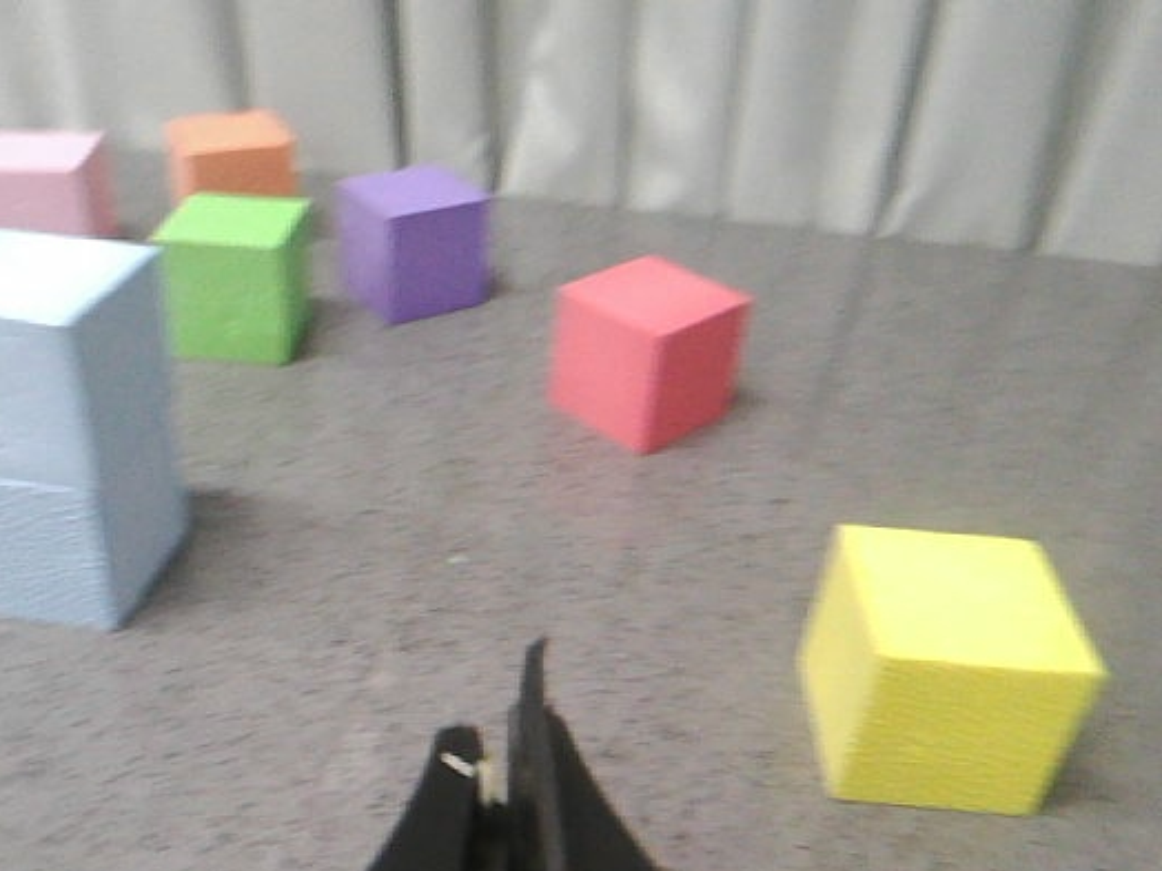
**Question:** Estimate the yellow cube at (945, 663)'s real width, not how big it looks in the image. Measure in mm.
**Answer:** 97 mm.

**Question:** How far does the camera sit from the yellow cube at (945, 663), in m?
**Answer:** 0.30 m.

